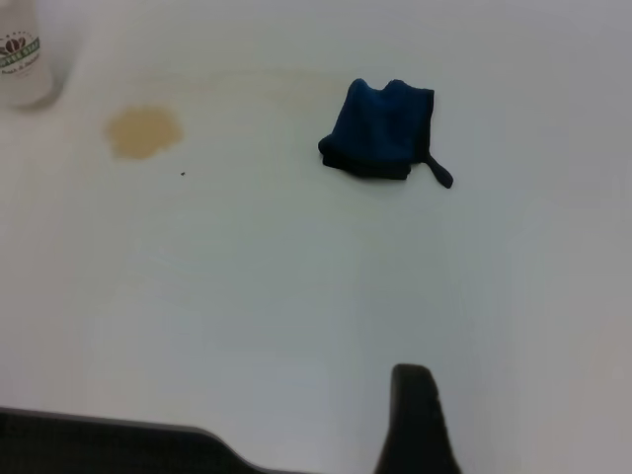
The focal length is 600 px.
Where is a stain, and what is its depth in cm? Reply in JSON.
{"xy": [144, 129], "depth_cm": 62.7}
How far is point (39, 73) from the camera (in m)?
0.61
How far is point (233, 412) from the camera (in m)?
0.47
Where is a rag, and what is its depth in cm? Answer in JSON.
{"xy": [381, 137], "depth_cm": 60.3}
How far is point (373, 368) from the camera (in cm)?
48.9
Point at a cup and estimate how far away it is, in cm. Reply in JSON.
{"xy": [20, 59], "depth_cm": 58.4}
